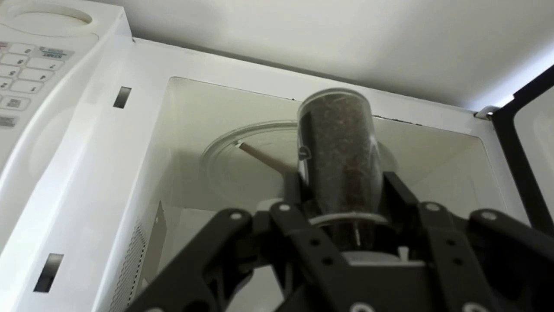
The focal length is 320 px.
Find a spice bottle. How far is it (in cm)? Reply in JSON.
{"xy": [339, 143], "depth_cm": 15.6}
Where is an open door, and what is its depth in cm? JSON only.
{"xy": [536, 143], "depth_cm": 32.0}
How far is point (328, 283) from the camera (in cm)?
7.7
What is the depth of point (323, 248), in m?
0.093
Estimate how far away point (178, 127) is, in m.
0.375
